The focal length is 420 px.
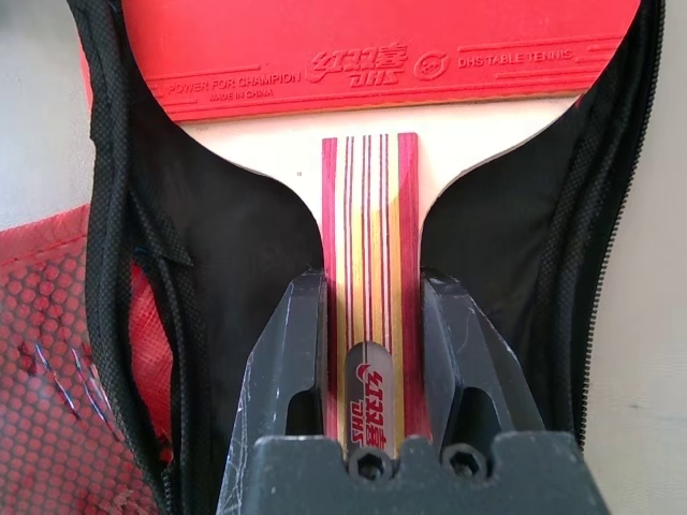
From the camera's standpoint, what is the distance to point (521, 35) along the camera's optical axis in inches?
3.74

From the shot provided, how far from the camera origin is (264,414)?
0.069 m

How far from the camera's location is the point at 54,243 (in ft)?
0.423

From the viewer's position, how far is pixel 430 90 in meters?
0.099

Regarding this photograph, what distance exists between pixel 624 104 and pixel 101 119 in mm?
145

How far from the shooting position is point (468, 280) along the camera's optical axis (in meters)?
0.117

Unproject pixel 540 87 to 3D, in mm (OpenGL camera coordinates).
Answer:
(47, 39, -96)

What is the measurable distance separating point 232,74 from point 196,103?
0.012 meters

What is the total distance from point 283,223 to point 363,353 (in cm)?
4.8

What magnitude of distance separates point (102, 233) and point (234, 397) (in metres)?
0.061

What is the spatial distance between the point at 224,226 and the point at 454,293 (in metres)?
0.072

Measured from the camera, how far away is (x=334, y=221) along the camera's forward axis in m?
0.103

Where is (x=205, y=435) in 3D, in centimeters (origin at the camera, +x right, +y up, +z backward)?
(-3.9, -5.3, -12.5)

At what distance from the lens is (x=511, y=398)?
7.1 cm

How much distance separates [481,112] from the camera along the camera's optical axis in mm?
99

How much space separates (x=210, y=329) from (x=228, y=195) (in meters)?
0.041

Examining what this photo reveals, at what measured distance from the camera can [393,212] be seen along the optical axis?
0.100 metres

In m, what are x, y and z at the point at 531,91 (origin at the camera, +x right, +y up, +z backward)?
(0.045, 0.038, -0.096)
